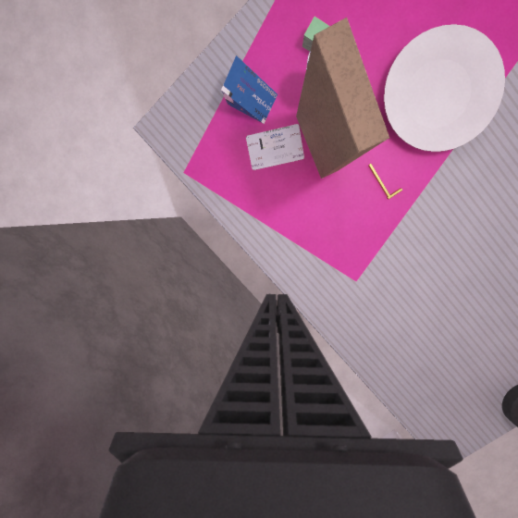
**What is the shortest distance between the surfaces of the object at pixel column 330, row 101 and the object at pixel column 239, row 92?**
about 4.0 cm

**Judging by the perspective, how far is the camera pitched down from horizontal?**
about 79°

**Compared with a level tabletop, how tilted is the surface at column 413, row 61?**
about 21°

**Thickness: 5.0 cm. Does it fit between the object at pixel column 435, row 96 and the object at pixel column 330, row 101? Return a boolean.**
true

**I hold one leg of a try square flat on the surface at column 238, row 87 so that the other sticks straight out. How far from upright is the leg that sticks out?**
about 38°

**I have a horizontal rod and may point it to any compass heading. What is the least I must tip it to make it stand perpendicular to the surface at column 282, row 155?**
about 90°

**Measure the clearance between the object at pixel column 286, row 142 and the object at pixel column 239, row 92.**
about 1.2 cm

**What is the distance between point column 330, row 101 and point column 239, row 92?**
about 18.6 cm

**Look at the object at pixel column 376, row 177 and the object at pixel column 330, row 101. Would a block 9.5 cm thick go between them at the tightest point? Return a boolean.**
false

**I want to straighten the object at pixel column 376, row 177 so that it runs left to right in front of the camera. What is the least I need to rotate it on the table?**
about 55°

